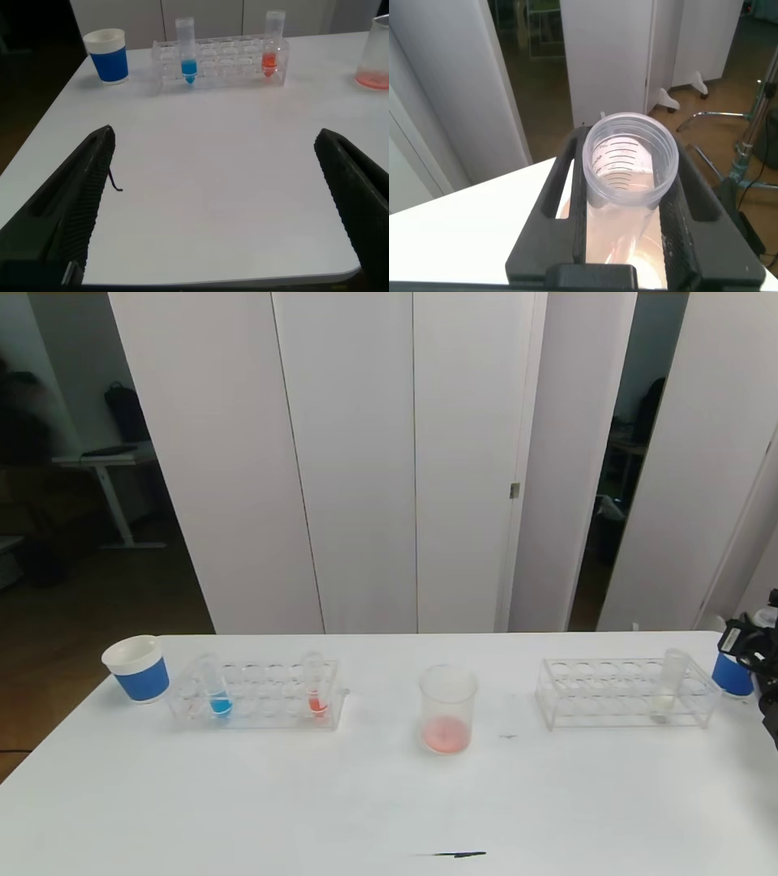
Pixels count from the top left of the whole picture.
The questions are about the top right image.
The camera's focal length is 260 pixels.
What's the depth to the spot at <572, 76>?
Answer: 124.9 centimetres.
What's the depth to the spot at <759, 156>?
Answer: 118.5 centimetres.
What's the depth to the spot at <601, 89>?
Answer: 132.1 centimetres.
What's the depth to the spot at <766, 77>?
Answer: 69.7 centimetres.
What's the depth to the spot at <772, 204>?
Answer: 101.4 centimetres.
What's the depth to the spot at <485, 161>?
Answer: 105.2 centimetres.
